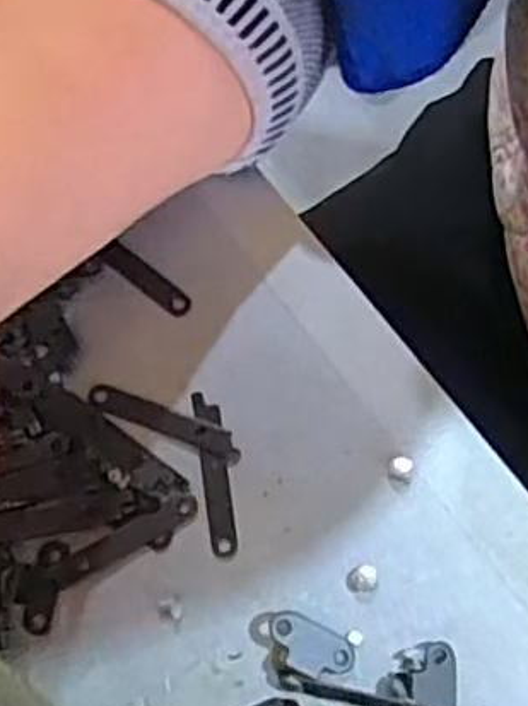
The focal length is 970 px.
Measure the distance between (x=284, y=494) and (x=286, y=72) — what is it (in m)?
0.136

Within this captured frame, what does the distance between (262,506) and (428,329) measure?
0.228 meters

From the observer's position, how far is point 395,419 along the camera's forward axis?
321 mm

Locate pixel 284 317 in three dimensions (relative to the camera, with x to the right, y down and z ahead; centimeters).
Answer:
(0.7, -1.2, 33.3)

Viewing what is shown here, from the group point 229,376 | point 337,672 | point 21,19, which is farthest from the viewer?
point 229,376

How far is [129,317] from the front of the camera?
334 mm

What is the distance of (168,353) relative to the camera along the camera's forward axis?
33.2 cm

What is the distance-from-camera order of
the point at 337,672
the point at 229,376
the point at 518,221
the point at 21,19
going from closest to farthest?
the point at 21,19, the point at 337,672, the point at 229,376, the point at 518,221

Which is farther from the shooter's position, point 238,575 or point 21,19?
point 238,575

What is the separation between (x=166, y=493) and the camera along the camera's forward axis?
0.317 meters

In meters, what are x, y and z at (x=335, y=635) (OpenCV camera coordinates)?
(0.023, 0.089, 0.303)

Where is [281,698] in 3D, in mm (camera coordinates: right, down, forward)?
(5, 108, 299)

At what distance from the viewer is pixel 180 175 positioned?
30.7 cm

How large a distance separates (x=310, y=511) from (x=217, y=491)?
31mm

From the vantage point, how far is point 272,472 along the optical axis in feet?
1.048

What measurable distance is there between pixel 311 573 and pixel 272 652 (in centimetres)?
2.7

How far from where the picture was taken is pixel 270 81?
1.007 ft

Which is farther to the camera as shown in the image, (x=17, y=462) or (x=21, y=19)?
(x=17, y=462)

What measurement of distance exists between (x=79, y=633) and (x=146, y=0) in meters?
0.192

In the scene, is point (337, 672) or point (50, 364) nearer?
point (337, 672)

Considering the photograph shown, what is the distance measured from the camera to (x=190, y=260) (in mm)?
339

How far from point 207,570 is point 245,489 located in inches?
1.12

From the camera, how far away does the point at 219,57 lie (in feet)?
0.955
